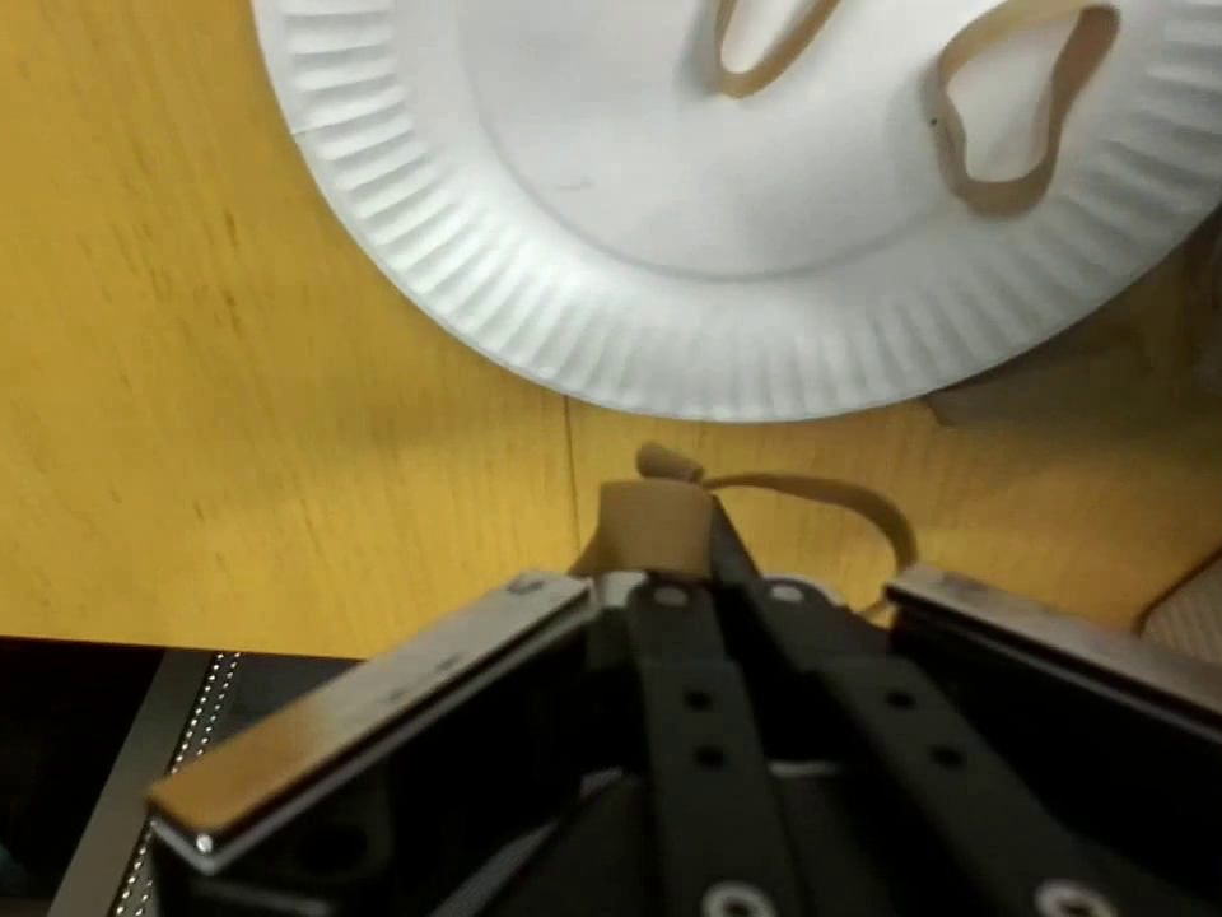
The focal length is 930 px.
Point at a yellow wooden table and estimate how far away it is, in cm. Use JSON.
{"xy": [88, 383], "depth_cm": 33.8}
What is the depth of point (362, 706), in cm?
10.2
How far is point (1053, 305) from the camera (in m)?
0.238
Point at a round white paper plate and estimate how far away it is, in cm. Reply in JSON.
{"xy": [710, 350], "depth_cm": 27.4}
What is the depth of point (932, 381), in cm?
26.0
